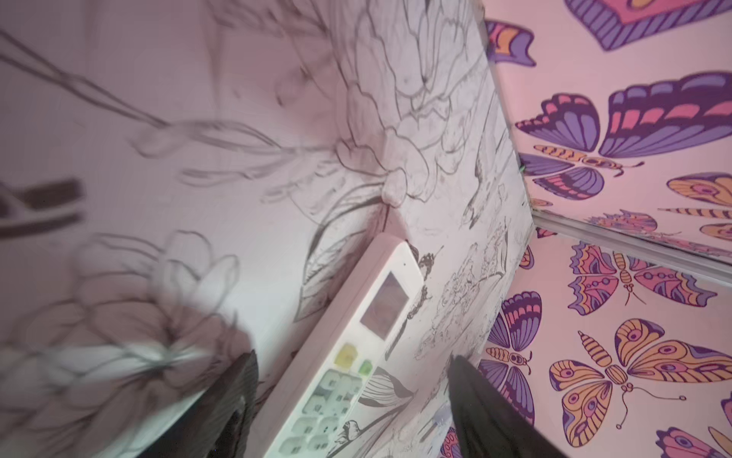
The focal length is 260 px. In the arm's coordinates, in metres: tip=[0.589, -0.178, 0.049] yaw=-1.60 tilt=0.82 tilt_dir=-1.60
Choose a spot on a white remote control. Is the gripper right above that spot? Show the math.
White remote control: pixel (303, 414)
Where the gripper would land: (298, 325)
Error right in the image ≈ -0.011 m
Error up in the image ≈ -0.033 m
Image right, in the arm's axes = (cos(yaw), sin(yaw)) = (cos(-1.60), sin(-1.60)) = (-0.029, -1.000)
Image up, in the arm's axes = (-sin(yaw), cos(yaw)) = (1.000, -0.029)
Move = error right × image right + error up × image up = -0.011 × (-0.029, -1.000) + (-0.033) × (1.000, -0.029) = (-0.033, 0.012) m
Goal = tip + move = (0.589, -0.178) + (-0.033, 0.012) = (0.556, -0.166) m
Distance to move = √((-0.033)² + 0.012²) = 0.035 m
Lined up (within 0.02 m)? 0.035 ≥ 0.02, so no
